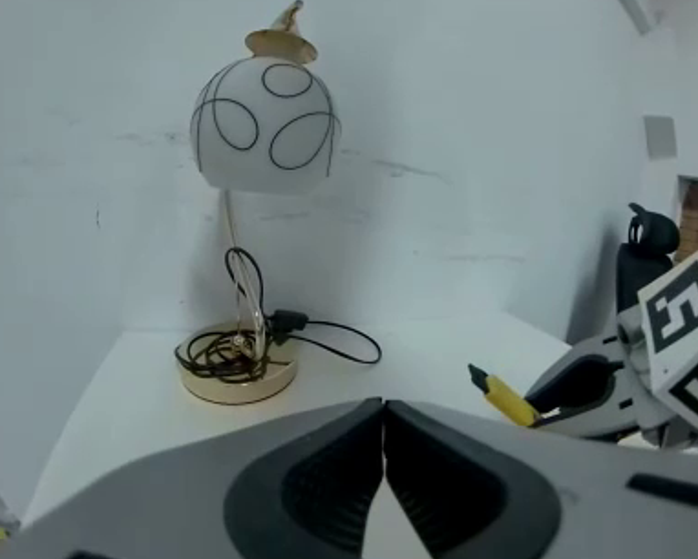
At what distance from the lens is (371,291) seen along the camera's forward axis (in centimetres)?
49.7

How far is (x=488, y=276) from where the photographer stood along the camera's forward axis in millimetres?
594

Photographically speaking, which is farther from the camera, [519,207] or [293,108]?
[519,207]

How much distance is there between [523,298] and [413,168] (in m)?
0.496

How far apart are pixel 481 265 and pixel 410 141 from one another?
1.045ft

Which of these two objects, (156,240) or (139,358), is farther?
(156,240)

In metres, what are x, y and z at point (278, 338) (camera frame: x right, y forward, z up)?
(-0.099, 0.386, -0.084)

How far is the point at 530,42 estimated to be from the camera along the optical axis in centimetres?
44.8

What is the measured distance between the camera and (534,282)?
671mm

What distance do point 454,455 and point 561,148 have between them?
0.847 meters

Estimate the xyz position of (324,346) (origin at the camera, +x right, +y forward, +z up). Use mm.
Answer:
(-38, 420, -102)

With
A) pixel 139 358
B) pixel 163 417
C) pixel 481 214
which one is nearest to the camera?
pixel 163 417

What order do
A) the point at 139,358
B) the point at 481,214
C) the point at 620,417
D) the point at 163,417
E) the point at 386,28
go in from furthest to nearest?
the point at 481,214 > the point at 386,28 > the point at 139,358 > the point at 163,417 > the point at 620,417

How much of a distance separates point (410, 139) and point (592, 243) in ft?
2.750

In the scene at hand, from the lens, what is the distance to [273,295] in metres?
0.440

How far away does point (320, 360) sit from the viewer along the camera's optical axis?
1.289ft

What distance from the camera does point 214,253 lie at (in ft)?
1.289

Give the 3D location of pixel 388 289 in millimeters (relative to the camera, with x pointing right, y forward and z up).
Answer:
(72, 508, -19)

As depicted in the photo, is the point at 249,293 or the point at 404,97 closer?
the point at 249,293

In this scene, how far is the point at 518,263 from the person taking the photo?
62.2cm

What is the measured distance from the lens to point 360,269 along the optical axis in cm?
47.8

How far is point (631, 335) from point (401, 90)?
0.467 meters

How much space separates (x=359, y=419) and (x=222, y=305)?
38.3 centimetres
